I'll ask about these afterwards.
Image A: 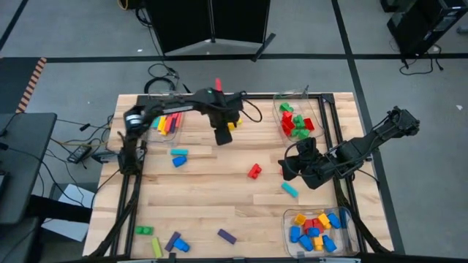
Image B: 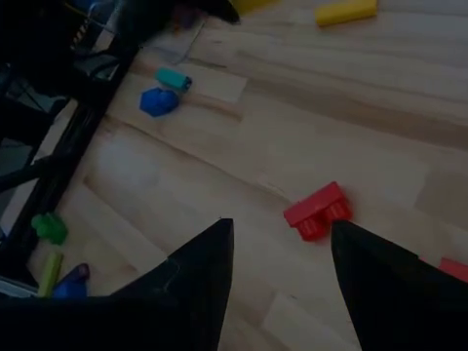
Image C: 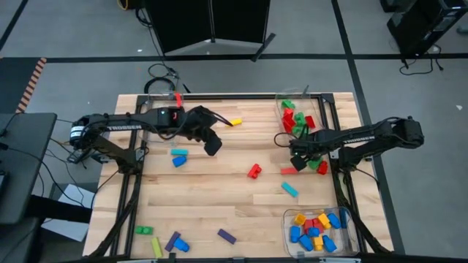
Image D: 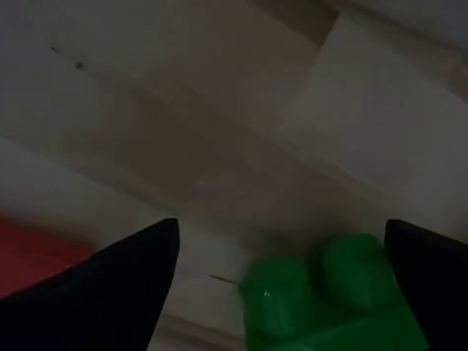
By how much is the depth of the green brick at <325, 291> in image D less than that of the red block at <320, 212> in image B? 20.8 cm
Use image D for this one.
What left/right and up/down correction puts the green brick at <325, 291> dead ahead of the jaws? right: 1.4 cm, down: 2.0 cm
